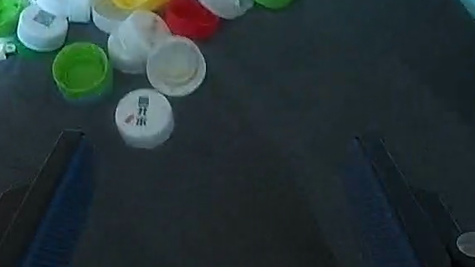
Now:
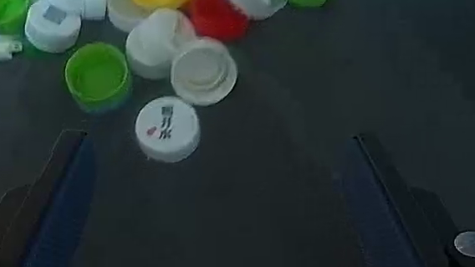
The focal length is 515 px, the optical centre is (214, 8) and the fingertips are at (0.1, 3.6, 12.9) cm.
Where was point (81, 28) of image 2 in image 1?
[68, 30]
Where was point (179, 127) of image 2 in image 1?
[154, 116]
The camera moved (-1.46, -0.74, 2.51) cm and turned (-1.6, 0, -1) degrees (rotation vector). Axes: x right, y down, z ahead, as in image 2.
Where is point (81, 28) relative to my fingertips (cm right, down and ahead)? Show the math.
In image 1: (68, 30)
Lens distortion: small
With the camera's turn undone = (68, 30) rotated by (1.6, 0, 1) degrees = (68, 13)
Shift in y = 13 - 28 = -15 px
Pixels from centre = 13 - 8 = 5 px
Depth = (focal length · move down - pixels from centre · move ahead) / shift = (515 · (-0.74) - 5 · 2.51) / (-15) = (-381.1 - 12.55) / (-15) = -393.65 / (-15) = 26.2 cm
Right of the camera ≈ -7.0 cm
Down from the camera ≈ 1.1 cm
From the fingertips = (right, down, depth) - fingertips = (-7.0, 1.1, 26.2) - (0.1, 3.6, 12.9) = (-7.1, -2.5, 13.3) cm
Between the fingers? no
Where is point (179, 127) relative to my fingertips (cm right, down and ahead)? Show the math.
In image 1: (154, 116)
Lens distortion: small
With the camera's turn undone = (154, 116) rotated by (1.6, 0, 1) degrees = (153, 100)
Shift in y = 100 - 127 = -27 px
Pixels from centre = 100 - 8 = 92 px
Depth = (focal length · move down - pixels from centre · move ahead) / shift = (515 · (-0.74) - 92 · 2.51) / (-27) = (-381.1 - 230.92) / (-27) = -612.02 / (-27) = 22.7 cm
Right of the camera ≈ -1.6 cm
Down from the camera ≈ 5.4 cm
From the fingertips = (right, down, depth) - fingertips = (-1.6, 5.4, 22.7) - (0.1, 3.6, 12.9) = (-1.7, 1.8, 9.8) cm
Between the fingers? no
